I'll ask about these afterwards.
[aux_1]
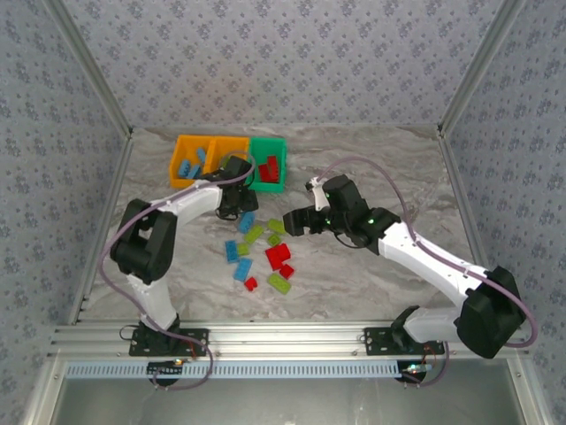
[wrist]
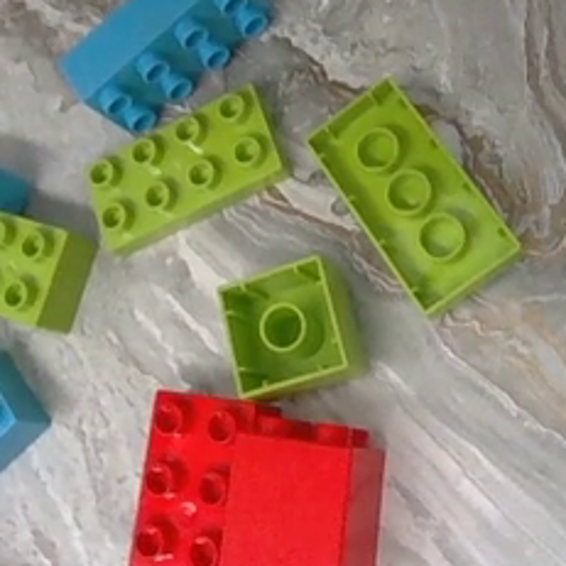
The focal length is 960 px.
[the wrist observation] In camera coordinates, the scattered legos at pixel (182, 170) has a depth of 30.3 centimetres.
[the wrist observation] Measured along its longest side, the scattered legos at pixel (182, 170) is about 6.2 centimetres.
